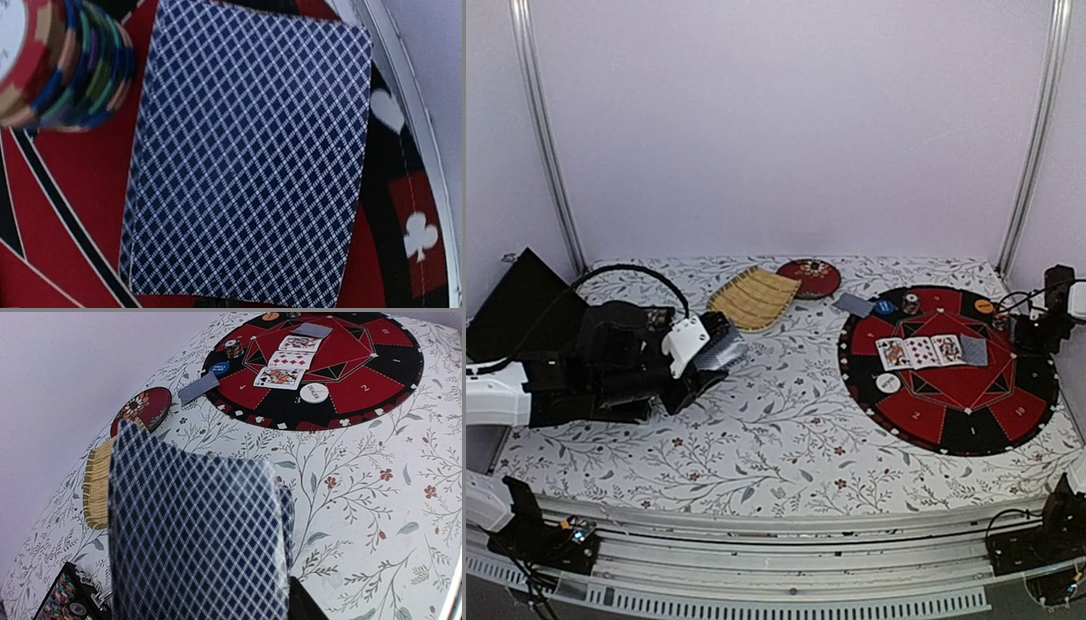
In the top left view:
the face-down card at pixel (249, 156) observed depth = 8.6 cm
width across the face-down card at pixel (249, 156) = 6.2 cm
